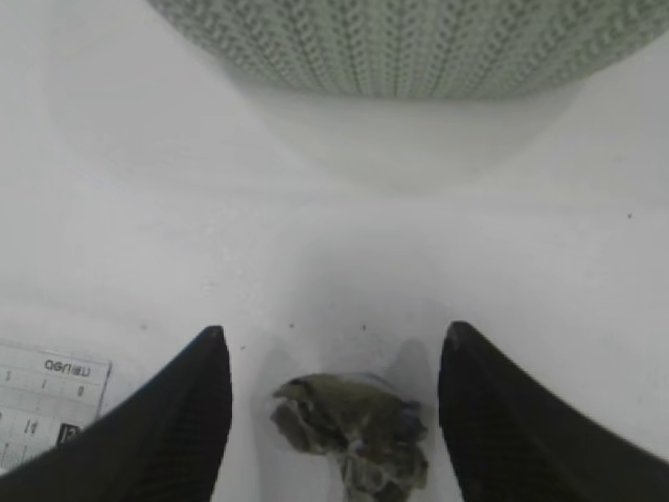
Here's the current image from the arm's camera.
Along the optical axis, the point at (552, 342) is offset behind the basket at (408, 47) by 2.7 centimeters.
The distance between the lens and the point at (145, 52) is 16.4 centimeters.
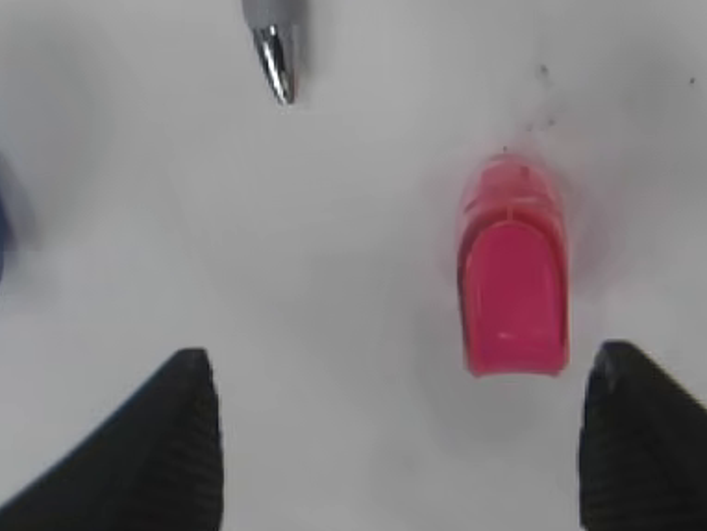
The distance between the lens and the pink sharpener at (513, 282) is 15.4 centimeters.
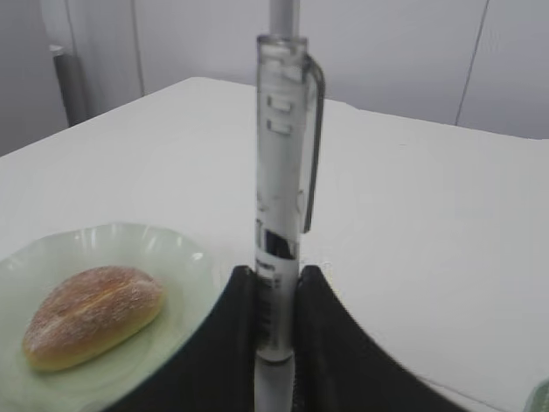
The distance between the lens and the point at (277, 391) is 12.1 centimeters.
